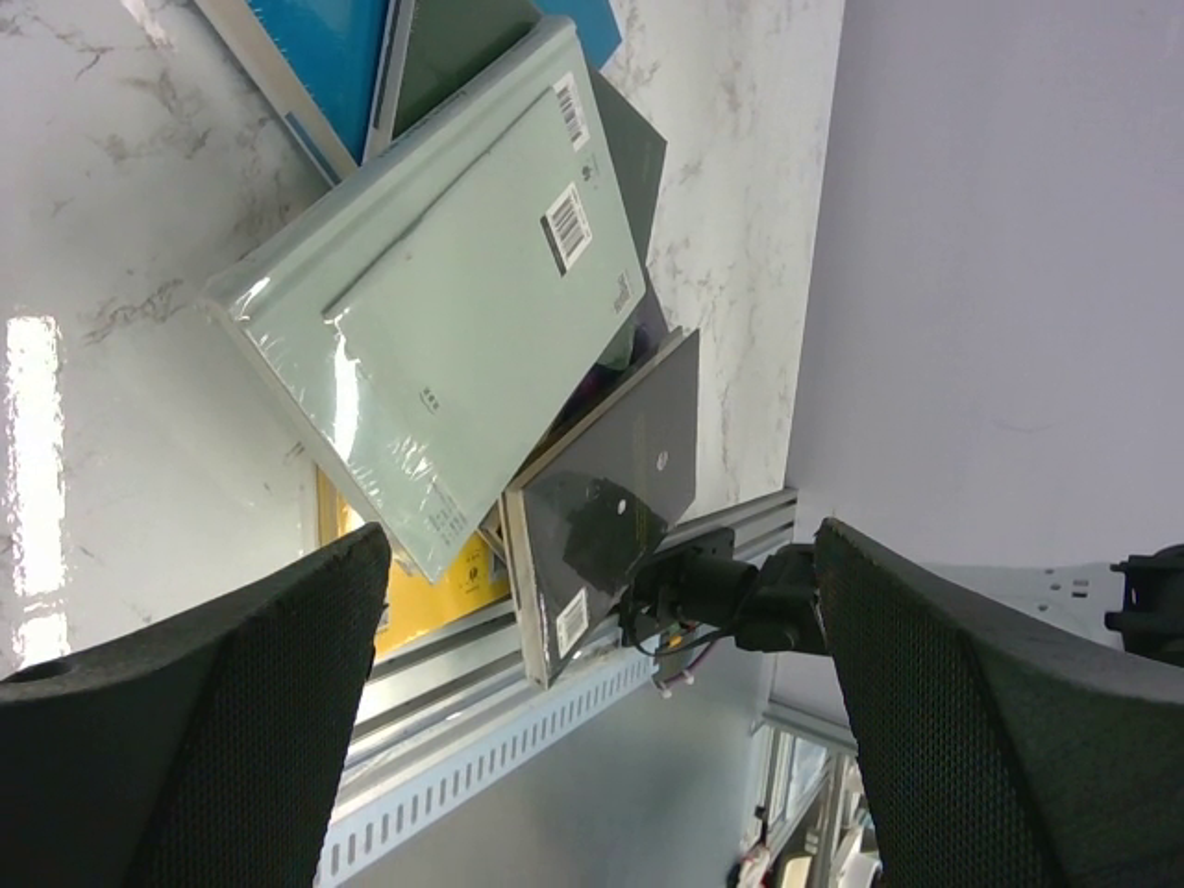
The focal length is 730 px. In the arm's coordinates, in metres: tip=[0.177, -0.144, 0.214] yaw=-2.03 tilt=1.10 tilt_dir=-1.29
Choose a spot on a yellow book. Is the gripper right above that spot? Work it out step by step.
Yellow book: pixel (417, 609)
Going straight down, the gripper lands at: (127, 423)
Gap right in the image ≈ 0.120 m
Gap up in the image ≈ -0.119 m
Image right, in the arm's axes = (cos(yaw), sin(yaw)) = (cos(-2.03), sin(-2.03)) = (-0.443, -0.896)
Image up, in the arm's axes = (-sin(yaw), cos(yaw)) = (0.896, -0.443)
Move = gap right × image right + gap up × image up = 0.120 × (-0.443, -0.896) + (-0.119) × (0.896, -0.443) = (-0.160, -0.055) m
New position = tip + move = (0.177, -0.144) + (-0.160, -0.055) = (0.017, -0.199) m
Distance to move = √((-0.160)² + (-0.055)²) = 0.169 m
Lined up (within 0.02 m)? 0.169 ≥ 0.02, so no
